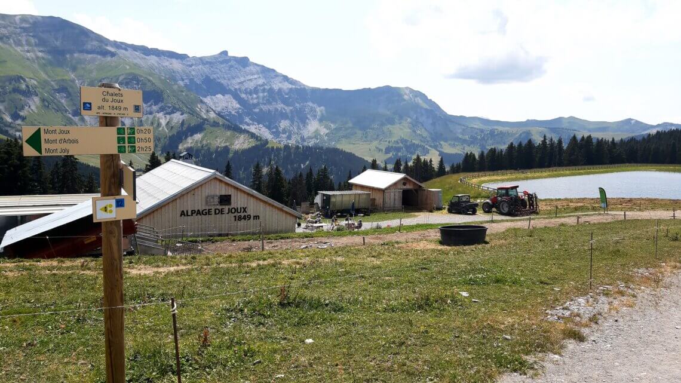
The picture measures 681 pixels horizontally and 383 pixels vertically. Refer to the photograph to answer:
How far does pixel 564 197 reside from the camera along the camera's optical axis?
7106 centimetres

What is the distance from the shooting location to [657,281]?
16156 mm

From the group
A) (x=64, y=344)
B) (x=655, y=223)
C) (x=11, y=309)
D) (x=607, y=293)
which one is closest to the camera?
(x=64, y=344)

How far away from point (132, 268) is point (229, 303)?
7932 millimetres

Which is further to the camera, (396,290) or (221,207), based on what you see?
(221,207)

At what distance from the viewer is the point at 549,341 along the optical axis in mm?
10547

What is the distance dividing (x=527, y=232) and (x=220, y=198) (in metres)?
24.3

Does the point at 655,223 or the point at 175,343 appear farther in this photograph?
the point at 655,223

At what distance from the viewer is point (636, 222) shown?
110ft

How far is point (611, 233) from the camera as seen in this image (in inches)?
1106

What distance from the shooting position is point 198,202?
115ft

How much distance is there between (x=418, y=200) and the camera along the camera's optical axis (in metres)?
64.4

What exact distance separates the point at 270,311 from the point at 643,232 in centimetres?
2631

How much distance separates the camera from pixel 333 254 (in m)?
23.7

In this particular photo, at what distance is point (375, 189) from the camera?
207ft

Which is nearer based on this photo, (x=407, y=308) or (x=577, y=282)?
(x=407, y=308)

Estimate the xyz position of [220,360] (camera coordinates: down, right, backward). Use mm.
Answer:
(3704, -2637, -9273)

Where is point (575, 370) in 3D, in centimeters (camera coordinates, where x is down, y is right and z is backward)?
(394, 517, -931)

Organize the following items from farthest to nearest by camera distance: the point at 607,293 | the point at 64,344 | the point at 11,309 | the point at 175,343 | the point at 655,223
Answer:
the point at 655,223 → the point at 607,293 → the point at 11,309 → the point at 64,344 → the point at 175,343

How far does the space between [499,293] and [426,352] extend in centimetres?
601

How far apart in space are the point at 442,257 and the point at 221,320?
12.8 metres

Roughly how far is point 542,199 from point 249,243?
53884 millimetres

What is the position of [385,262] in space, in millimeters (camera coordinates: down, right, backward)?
(3466, 2188, -20812)
